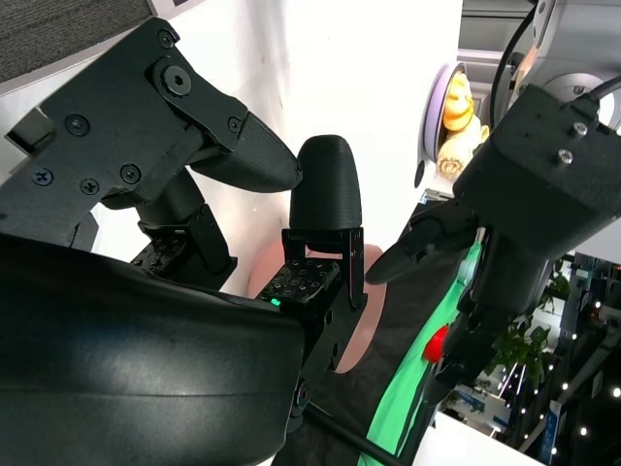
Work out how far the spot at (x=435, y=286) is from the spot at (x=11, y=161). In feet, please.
Approximately 2.9 ft.
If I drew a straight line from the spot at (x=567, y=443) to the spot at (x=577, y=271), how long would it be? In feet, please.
Approximately 7.3 ft.
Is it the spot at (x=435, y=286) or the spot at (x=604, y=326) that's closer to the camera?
The spot at (x=435, y=286).
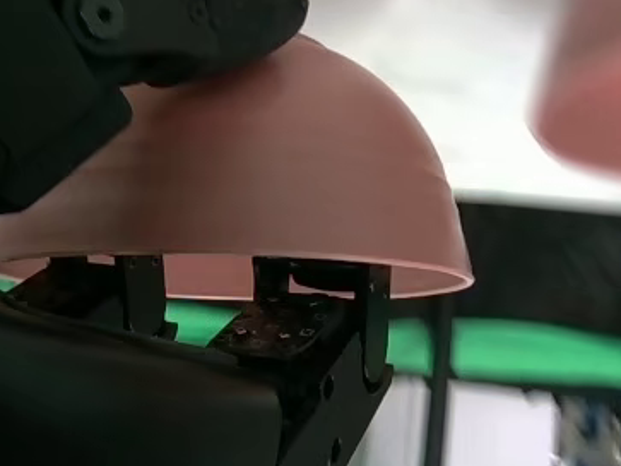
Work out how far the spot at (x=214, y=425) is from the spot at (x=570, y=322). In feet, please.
Approximately 2.3 ft.
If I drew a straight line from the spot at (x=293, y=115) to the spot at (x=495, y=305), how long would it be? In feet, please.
Approximately 2.1 ft.
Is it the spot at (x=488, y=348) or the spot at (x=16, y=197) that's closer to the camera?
The spot at (x=16, y=197).
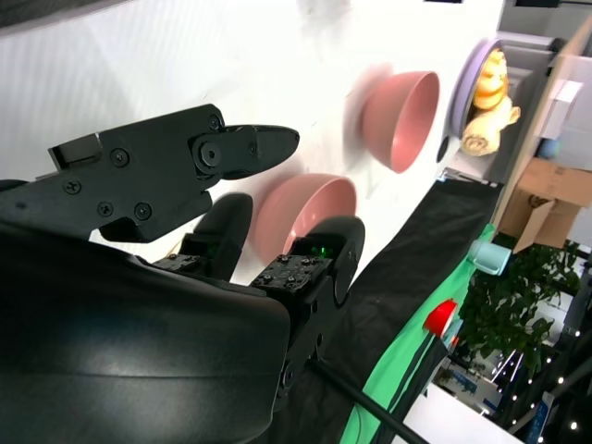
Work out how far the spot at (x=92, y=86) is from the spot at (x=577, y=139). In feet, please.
Approximately 7.3 ft.
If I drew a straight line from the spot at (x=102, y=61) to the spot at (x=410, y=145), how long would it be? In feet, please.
Approximately 1.2 ft.
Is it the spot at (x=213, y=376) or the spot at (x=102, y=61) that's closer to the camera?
The spot at (x=213, y=376).
